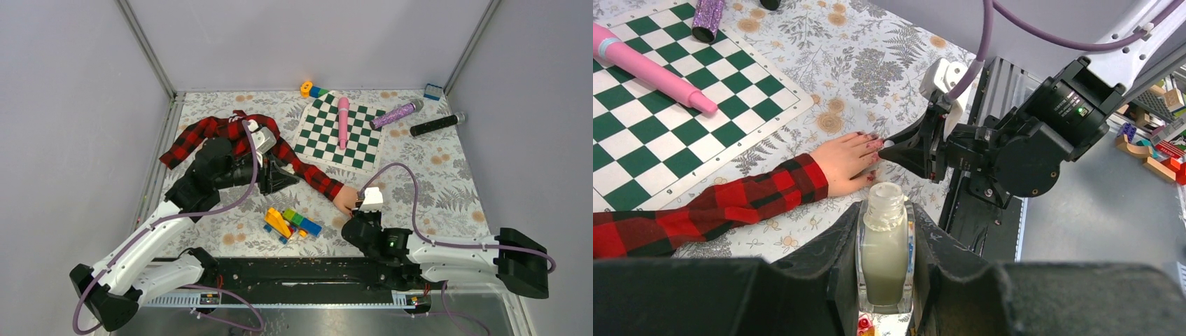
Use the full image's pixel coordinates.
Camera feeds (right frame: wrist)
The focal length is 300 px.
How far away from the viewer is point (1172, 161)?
28.02 inches

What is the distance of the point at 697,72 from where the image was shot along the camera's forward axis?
1.629 feet

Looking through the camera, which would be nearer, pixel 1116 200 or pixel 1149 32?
pixel 1149 32

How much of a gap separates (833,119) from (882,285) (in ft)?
1.510

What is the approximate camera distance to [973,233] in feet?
1.624

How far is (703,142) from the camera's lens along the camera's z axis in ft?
1.456

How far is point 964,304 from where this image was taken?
49mm

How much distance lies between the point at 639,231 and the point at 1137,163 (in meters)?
0.946

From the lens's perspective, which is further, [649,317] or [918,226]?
[918,226]

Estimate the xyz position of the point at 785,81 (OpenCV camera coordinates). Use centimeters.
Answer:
(-18.9, -16.2, 53.8)

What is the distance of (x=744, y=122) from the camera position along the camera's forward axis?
0.478 metres

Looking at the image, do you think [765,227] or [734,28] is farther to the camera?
[734,28]

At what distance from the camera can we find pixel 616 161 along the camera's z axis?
0.399 meters

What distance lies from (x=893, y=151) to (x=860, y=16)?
0.425 meters

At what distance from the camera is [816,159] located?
1.428 feet

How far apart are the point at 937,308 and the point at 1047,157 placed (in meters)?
0.245

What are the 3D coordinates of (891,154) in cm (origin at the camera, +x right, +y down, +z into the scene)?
(0.0, -2.4, 42.5)
